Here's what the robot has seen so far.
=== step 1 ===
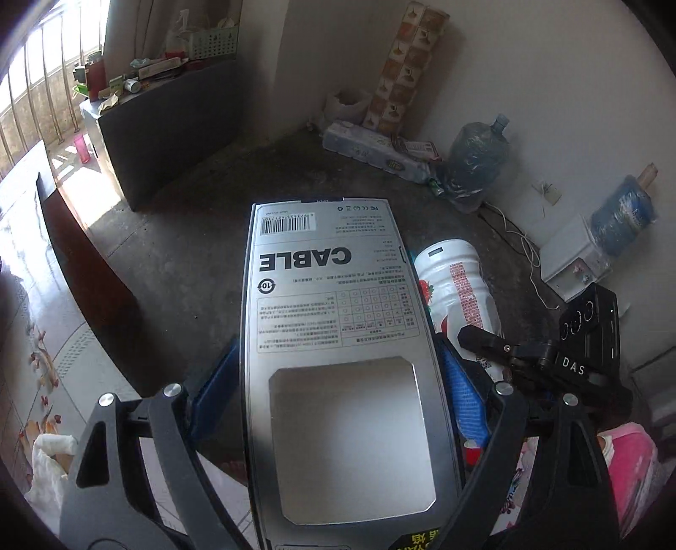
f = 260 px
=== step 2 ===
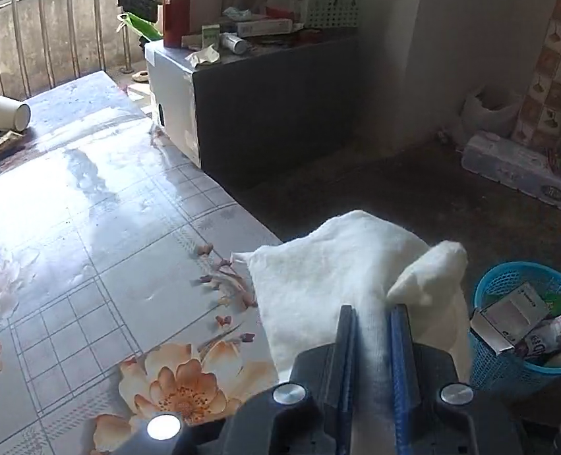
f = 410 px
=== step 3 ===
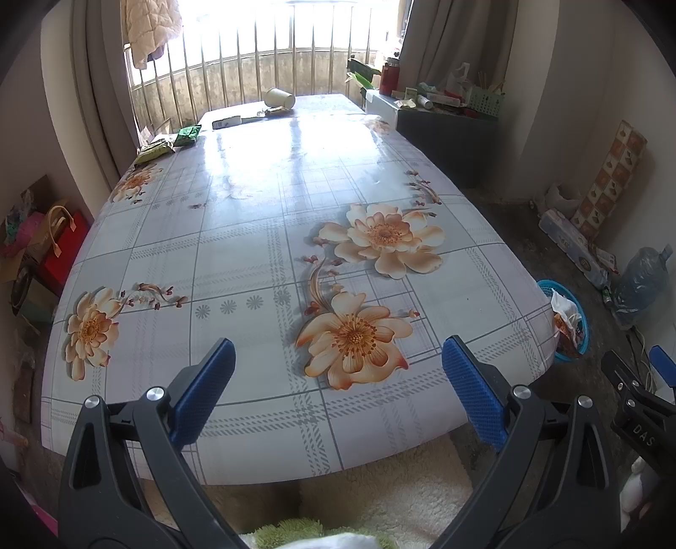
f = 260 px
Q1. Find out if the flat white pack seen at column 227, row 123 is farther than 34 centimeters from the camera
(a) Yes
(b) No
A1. (a) Yes

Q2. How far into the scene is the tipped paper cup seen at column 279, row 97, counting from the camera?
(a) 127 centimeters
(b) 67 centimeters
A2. (b) 67 centimeters

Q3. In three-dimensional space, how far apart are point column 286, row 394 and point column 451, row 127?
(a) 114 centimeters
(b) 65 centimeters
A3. (a) 114 centimeters

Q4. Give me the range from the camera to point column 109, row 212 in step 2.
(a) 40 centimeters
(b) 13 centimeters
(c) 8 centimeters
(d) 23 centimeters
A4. (a) 40 centimeters

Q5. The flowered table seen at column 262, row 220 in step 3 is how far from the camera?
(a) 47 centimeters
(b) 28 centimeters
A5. (b) 28 centimeters

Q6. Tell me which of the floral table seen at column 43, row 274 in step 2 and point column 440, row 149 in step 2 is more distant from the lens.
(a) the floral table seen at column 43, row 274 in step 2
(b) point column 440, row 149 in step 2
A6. (b) point column 440, row 149 in step 2

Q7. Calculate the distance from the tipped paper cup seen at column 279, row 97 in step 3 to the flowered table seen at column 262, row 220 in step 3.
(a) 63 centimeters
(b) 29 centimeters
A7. (a) 63 centimeters

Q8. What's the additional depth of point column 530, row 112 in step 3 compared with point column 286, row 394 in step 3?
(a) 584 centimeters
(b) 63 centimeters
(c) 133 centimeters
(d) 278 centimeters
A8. (b) 63 centimeters

